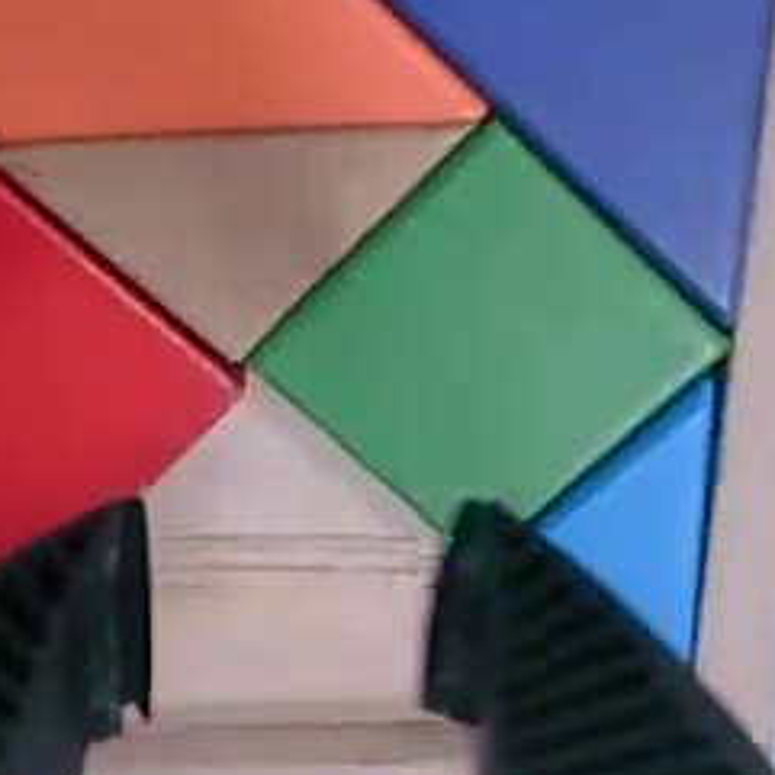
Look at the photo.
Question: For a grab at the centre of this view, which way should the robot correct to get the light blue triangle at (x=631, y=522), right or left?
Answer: right

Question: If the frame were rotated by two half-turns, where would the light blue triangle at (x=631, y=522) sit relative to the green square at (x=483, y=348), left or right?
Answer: right

